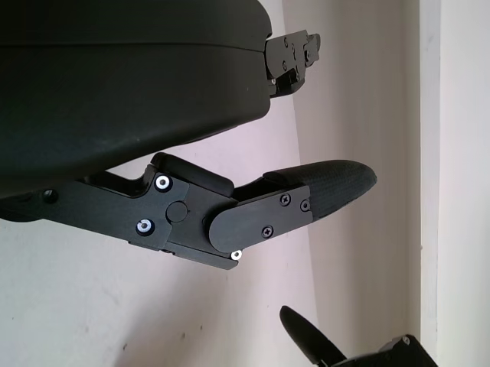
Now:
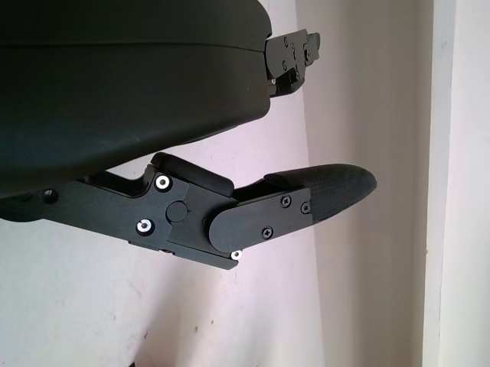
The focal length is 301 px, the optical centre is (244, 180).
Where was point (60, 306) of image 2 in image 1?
[19, 320]
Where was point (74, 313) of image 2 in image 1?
[38, 326]
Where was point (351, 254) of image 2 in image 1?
[346, 253]
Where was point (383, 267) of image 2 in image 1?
[379, 264]
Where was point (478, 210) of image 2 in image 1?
[472, 203]
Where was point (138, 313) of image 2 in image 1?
[116, 322]
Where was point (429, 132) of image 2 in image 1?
[420, 126]
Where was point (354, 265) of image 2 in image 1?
[349, 264]
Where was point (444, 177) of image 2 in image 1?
[436, 170]
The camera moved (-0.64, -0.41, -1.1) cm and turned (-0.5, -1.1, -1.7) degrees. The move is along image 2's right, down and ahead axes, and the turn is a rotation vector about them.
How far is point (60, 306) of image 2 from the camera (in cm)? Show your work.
Match in image 1: (19, 320)
Lens distortion: small
Corrected for the turn = (19, 320) rotated by (0.5, 1.1, 1.7) degrees = (25, 308)
Parallax in x = 25 − 60 = -35 px
Pixels from centre = 25 − 244 = -219 px
Depth = (focal length × move right − pixels from centre × move ahead) / parallax = (301 × (-0.64) − (-219) × (-1.1)) / (-35) = (-192.64 − 240.9) / (-35) = -433.54 / (-35) = 12.4 cm
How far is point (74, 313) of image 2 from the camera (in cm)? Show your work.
Match in image 1: (38, 326)
Lens distortion: small
Corrected for the turn = (38, 326) rotated by (0.5, 1.1, 1.7) degrees = (43, 315)
Parallax in x = 43 − 74 = -31 px
Pixels from centre = 43 − 244 = -201 px
Depth = (focal length × move right − pixels from centre × move ahead) / parallax = (301 × (-0.64) − (-201) × (-1.1)) / (-31) = (-192.64 − 221.1) / (-31) = -413.74 / (-31) = 13.3 cm
